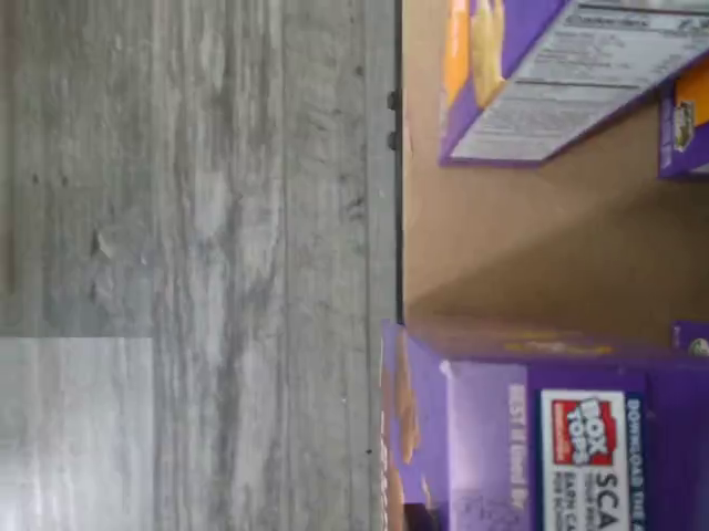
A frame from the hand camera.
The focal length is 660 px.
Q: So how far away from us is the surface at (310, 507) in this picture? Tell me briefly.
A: The range from the camera to the surface at (310, 507) is 38.3 centimeters.
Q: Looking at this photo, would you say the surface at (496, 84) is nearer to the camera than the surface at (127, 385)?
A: Yes.
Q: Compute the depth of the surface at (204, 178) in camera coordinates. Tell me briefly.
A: The surface at (204, 178) lies at roughly 38.3 centimeters from the camera.
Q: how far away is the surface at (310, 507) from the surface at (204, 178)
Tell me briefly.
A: A string stretched from the surface at (204, 178) to the surface at (310, 507) would measure 19.8 centimeters.
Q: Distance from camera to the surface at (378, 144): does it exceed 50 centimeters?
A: No.
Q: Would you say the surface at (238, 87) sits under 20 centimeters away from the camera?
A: No.
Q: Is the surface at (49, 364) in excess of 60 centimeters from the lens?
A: No.
